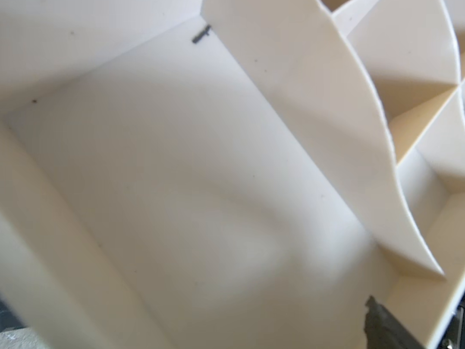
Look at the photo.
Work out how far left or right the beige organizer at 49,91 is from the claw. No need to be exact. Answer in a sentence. The left/right displacement of the beige organizer at 49,91 relative to the tool tip is 67 mm left.
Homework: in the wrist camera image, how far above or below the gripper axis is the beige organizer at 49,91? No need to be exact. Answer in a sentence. For the arm to point straight at the beige organizer at 49,91, its up/down shift in the gripper's own frame is 64 mm up.
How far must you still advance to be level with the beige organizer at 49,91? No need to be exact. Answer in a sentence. Counting only the direction the gripper points, the beige organizer at 49,91 is ahead of the jaw tips by 30 mm.
